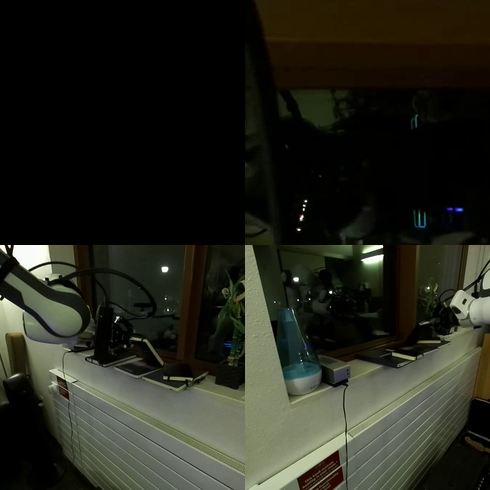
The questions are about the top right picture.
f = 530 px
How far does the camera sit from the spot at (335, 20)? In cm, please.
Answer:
29 centimeters.
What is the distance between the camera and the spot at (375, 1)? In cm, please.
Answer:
30 centimeters.
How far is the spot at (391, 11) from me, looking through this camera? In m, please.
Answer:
0.30 meters.
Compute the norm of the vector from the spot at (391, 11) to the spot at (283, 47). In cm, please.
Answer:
6 centimeters.
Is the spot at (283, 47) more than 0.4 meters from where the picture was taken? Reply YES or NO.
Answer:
NO.
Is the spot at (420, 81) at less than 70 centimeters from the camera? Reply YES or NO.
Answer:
YES.
